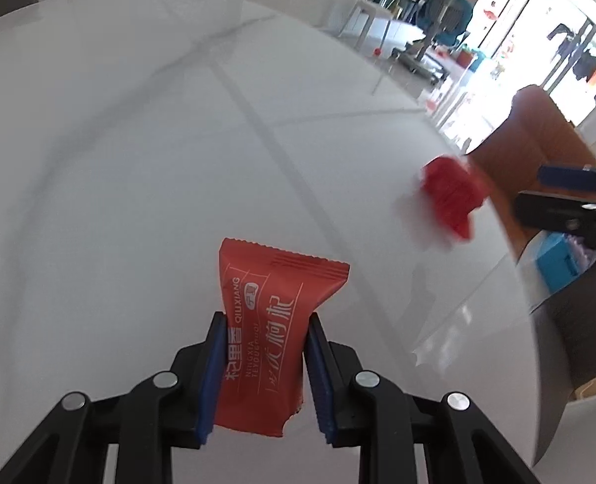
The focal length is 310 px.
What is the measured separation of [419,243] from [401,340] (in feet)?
0.293

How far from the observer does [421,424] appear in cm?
6.6

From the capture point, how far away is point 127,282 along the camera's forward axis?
0.163m

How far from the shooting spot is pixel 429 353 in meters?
0.204

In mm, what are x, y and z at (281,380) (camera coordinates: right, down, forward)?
(-5, 51, 103)

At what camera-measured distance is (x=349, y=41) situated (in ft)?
7.640

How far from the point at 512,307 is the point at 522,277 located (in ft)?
0.187

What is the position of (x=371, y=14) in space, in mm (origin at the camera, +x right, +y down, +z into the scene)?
(685, -1935, 2009)

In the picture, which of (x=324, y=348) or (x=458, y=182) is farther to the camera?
(x=458, y=182)

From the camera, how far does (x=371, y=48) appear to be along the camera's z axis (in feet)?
7.921

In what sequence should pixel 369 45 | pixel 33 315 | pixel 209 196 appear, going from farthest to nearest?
pixel 369 45, pixel 209 196, pixel 33 315

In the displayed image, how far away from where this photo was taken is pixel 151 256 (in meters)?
0.176

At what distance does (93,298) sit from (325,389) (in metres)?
0.149

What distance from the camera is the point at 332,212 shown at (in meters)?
0.235

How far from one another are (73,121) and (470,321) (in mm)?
397

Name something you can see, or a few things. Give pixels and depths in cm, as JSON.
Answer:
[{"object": "orange wrapper", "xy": [269, 340], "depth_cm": 10.4}]

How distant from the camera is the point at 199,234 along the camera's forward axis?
0.633 ft
